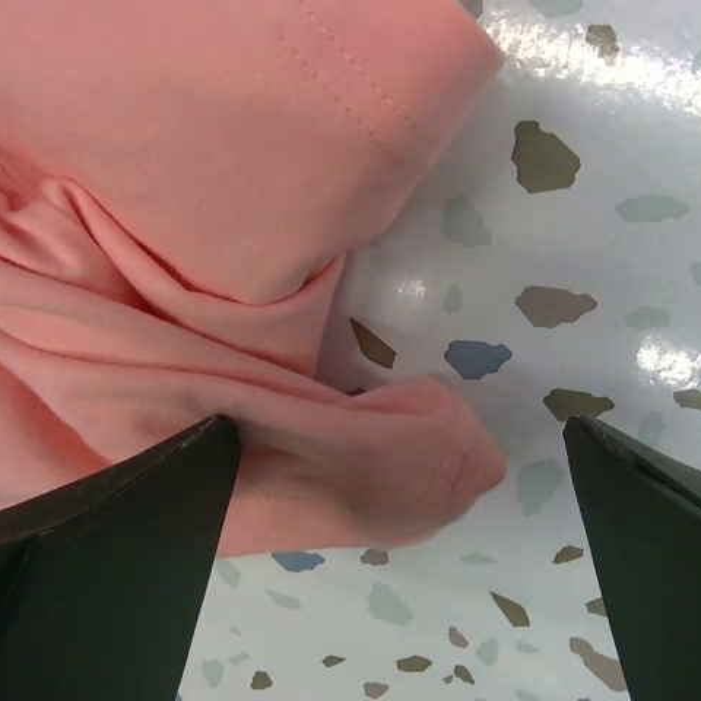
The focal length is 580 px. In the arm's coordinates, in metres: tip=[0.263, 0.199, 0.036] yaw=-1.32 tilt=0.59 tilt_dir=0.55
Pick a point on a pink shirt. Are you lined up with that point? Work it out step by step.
Pink shirt: pixel (156, 174)
Going straight down, the gripper lands at: (399, 428)
Error right in the image ≈ -0.048 m
Error up in the image ≈ 0.063 m
Image right, in the arm's axes = (cos(yaw), sin(yaw)) = (cos(-1.32), sin(-1.32)) = (0.248, -0.969)
Image up, in the arm's axes = (-sin(yaw), cos(yaw)) = (0.969, 0.248)
Move = error right × image right + error up × image up = -0.048 × (0.248, -0.969) + 0.063 × (0.969, 0.248) = (0.049, 0.062) m
Target = tip + move = (0.263, 0.199) + (0.049, 0.062) = (0.312, 0.261) m
Length of the move = √(0.049² + 0.062²) = 0.079 m
Lined up (within 0.02 m)? 0.079 ≥ 0.02, so no
